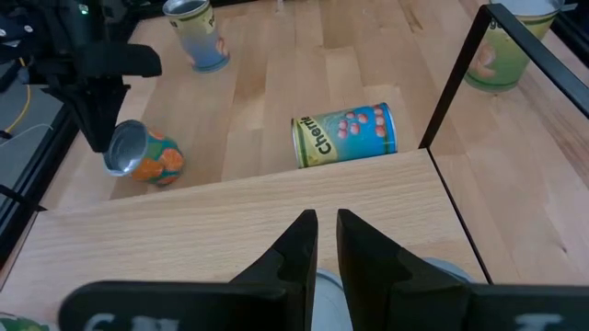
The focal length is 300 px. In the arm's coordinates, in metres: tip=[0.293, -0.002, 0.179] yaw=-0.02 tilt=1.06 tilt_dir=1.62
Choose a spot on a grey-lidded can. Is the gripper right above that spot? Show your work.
Grey-lidded can: at (189, 13)
Spot straight below the gripper: (333, 294)
Error right in the image ≈ -0.170 m
Error up in the image ≈ 0.378 m
Image right, in the arm's axes = (cos(yaw), sin(yaw)) = (cos(-0.02), sin(-0.02)) = (1.000, -0.020)
Image up, in the arm's axes = (-sin(yaw), cos(yaw)) = (0.020, 1.000)
Move = error right × image right + error up × image up = -0.170 × (1.000, -0.020) + 0.378 × (0.020, 1.000) = (-0.162, 0.381) m
Goal = tip + move = (0.293, -0.002) + (-0.162, 0.381) = (0.131, 0.379) m
Distance to move = √((-0.162)² + 0.381²) = 0.414 m
Lined up (within 0.02 m)? 0.414 ≥ 0.02, so no
